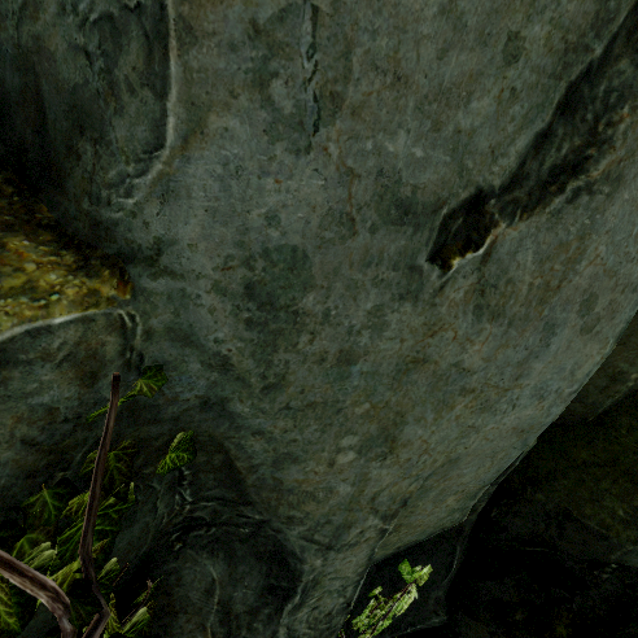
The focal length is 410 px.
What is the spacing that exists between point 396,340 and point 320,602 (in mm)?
1852

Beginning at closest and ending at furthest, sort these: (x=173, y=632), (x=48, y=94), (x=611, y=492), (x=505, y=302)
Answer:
1. (x=48, y=94)
2. (x=505, y=302)
3. (x=173, y=632)
4. (x=611, y=492)

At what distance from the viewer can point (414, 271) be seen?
5.06 ft

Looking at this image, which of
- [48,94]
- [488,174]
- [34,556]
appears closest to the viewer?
[34,556]

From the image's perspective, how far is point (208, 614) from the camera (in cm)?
235

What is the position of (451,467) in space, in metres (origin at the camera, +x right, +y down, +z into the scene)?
(0.72, 0.81, 2.24)

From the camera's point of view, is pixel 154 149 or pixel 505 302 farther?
pixel 505 302

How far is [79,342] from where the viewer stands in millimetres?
1132

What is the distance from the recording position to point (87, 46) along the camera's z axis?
3.62 ft

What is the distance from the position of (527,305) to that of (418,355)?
0.51 meters

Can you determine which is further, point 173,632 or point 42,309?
point 173,632

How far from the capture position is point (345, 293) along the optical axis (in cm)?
146

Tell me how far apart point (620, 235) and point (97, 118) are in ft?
6.42

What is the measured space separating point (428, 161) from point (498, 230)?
1.40 feet

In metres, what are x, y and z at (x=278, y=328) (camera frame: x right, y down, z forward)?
(-0.14, 0.04, 1.43)

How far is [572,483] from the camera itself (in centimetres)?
335

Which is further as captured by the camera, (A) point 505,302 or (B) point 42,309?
(A) point 505,302

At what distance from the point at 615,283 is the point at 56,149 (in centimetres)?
225

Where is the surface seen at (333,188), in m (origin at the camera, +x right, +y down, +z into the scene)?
(0.05, -0.40, 1.29)

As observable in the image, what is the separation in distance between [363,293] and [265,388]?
502mm

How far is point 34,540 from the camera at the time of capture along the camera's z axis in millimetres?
1047

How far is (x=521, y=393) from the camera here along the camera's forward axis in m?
2.03

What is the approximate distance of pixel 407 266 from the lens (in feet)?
5.00
